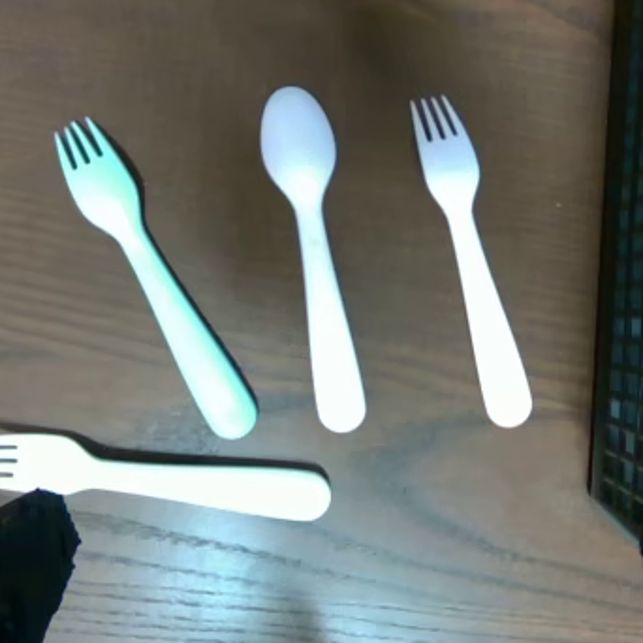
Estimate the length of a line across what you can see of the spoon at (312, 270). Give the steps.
True span ≈ 16.0 cm
Endpoints: (291, 88), (331, 431)
Span in the image = √((331 - 291)² + (431 - 88)²) = 345 px
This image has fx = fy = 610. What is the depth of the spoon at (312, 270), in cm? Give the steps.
Depth = focal length × true span / span in the image = 610 × 16.0 / 345 = 28.3 cm
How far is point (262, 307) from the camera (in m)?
0.280
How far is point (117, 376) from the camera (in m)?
0.273
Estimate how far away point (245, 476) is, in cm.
27.5
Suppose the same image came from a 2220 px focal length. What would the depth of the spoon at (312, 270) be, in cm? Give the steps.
Depth = focal length × true span / span in the image = 2220 × 16.0 / 345 = 103.0 cm
